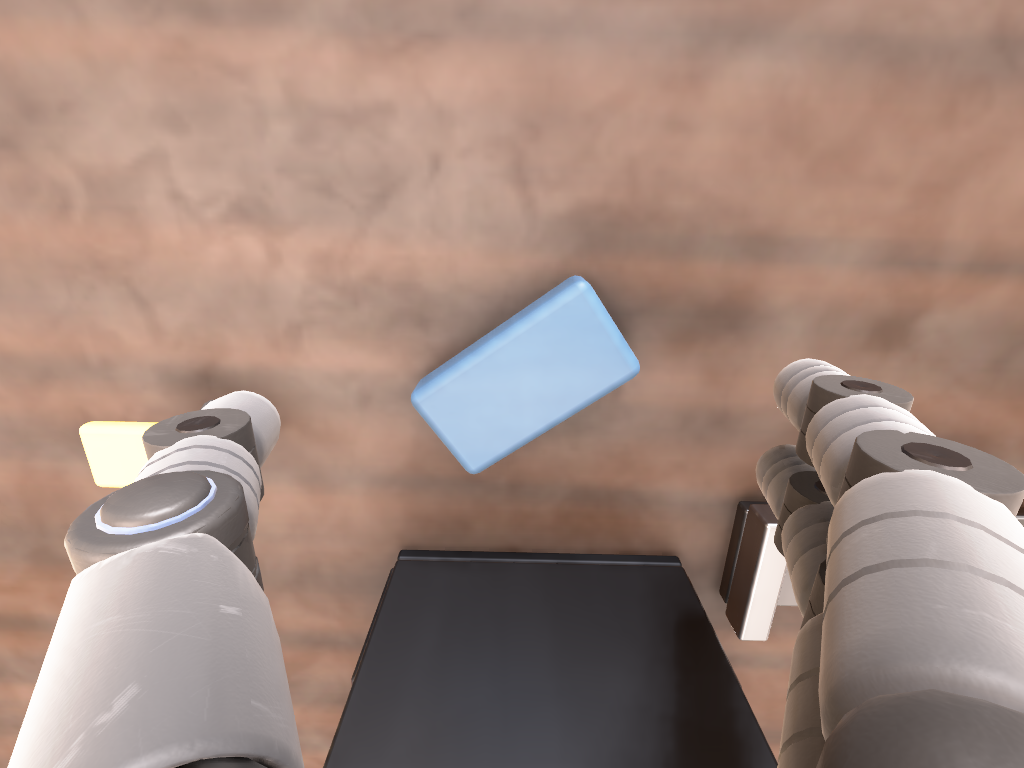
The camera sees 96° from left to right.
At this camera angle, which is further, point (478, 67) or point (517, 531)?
point (517, 531)

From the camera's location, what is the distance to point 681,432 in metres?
0.224

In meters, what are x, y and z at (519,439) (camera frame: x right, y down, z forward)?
(0.003, 0.024, 0.199)

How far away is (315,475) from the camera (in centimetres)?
23.4

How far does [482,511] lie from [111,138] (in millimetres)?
225

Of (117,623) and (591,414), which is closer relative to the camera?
(117,623)

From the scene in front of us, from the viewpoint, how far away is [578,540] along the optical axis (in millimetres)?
245

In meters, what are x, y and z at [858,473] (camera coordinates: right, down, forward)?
(0.063, 0.016, 0.084)

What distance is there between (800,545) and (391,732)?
14.5 centimetres

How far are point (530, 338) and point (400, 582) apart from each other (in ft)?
0.447

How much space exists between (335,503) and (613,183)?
20.2 cm

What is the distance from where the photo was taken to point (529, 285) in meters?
0.201

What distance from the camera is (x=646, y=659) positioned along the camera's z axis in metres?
0.187

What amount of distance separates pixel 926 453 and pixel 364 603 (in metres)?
0.263

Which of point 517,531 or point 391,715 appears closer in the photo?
point 391,715

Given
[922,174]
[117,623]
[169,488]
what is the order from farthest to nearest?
[922,174]
[169,488]
[117,623]

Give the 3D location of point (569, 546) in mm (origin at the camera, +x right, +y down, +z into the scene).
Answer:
(31, 87, 247)

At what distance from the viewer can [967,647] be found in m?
0.044

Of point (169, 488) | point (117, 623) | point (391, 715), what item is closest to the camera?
point (117, 623)

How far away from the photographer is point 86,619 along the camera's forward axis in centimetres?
6.3

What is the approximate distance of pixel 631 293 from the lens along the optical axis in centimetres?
20.2

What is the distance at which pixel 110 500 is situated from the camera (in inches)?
3.24

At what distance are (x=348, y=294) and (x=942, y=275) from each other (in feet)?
0.843
